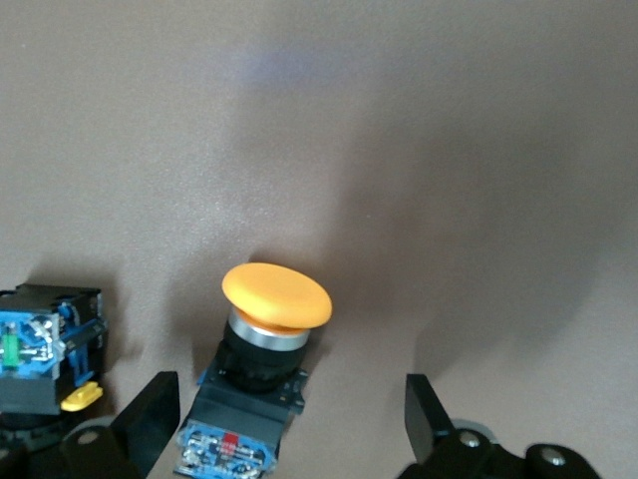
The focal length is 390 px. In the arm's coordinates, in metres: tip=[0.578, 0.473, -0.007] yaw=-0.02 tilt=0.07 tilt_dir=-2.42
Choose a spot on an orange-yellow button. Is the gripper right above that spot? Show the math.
Orange-yellow button: at (275, 294)
Spot straight below the gripper: (296, 381)
Error right in the image ≈ -0.002 m
Error up in the image ≈ 0.048 m
Image right, in the arm's axes = (cos(yaw), sin(yaw)) = (cos(-0.02), sin(-0.02)) = (1.000, -0.020)
Image up, in the arm's axes = (-sin(yaw), cos(yaw)) = (0.020, 1.000)
Move = error right · image right + error up · image up = -0.002 · (1.000, -0.020) + 0.048 · (0.020, 1.000) = (-0.001, 0.048) m
New position = tip + move = (0.578, 0.473) + (-0.001, 0.048) = (0.577, 0.521) m
Distance to move = √((-0.001)² + 0.048²) = 0.048 m
Lined up (within 0.02 m)? 0.048 ≥ 0.02, so no
